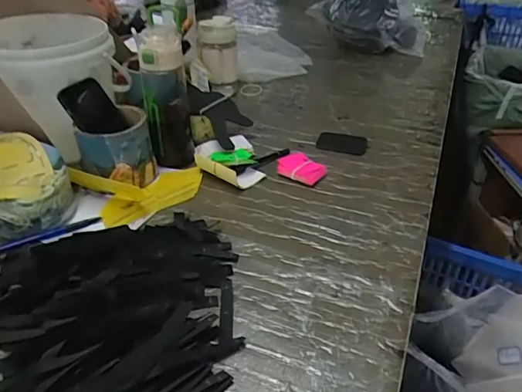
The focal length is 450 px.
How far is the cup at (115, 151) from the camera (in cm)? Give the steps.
Opposite edges: (77, 145), (152, 145)
Actual size: about 11.5 cm
Size in the image = 152 - 77 = 75 px
Distance from the camera = focal length * actual size / size in the image = 450 * 11.5 / 75 = 69.0 cm
